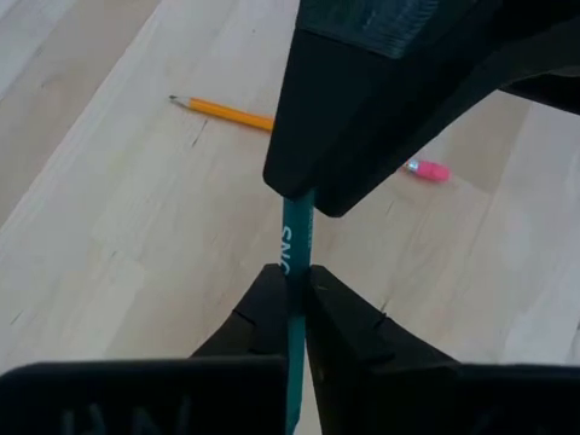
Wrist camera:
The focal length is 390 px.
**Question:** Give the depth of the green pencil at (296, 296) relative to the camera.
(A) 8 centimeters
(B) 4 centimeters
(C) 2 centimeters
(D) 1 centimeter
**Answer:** (A)

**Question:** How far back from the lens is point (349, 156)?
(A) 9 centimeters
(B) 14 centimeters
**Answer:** (A)

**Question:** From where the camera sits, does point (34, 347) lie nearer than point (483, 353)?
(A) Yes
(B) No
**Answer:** (A)

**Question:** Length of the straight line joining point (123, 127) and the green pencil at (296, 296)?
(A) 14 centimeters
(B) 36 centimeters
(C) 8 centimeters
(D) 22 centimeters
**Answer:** (D)

